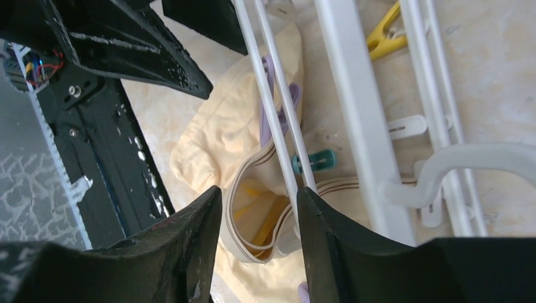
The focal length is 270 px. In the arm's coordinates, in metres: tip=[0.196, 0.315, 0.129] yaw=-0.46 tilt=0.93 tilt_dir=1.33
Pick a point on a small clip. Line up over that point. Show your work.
Small clip: pixel (322, 160)
Spot straight below the gripper: (295, 179)
Error right in the picture: about 0.026 m
Error up in the picture: about 0.017 m
Picture right, in the arm's axes = (cos(yaw), sin(yaw)) = (cos(-0.46), sin(-0.46)) = (0.896, -0.444)
Picture up, in the arm's axes = (-sin(yaw), cos(yaw)) = (0.444, 0.896)
Move = error right * picture right + error up * picture up = 0.026 * (0.896, -0.444) + 0.017 * (0.444, 0.896) = (0.031, 0.004) m
Target = tip + move = (0.196, 0.315) + (0.031, 0.004) = (0.227, 0.319) m
Distance to move = sqrt(0.031^2 + 0.004^2) = 0.031 m
Lined up already (within 0.02 m)? 0.031 >= 0.02, so no
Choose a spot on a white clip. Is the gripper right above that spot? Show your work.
White clip: pixel (430, 213)
Spot straight below the gripper: (295, 179)
Error right in the picture: about 0.114 m
Error up in the picture: about -0.026 m
Picture right, in the arm's axes = (cos(yaw), sin(yaw)) = (cos(-0.46), sin(-0.46)) = (0.896, -0.444)
Picture up, in the arm's axes = (-sin(yaw), cos(yaw)) = (0.444, 0.896)
Move = error right * picture right + error up * picture up = 0.114 * (0.896, -0.444) + (-0.026) * (0.444, 0.896) = (0.091, -0.074) m
Target = tip + move = (0.196, 0.315) + (0.091, -0.074) = (0.287, 0.241) m
Distance to move = sqrt(0.091^2 + (-0.074)^2) = 0.117 m
Lined up (within 0.02 m)? 0.117 >= 0.02, so no
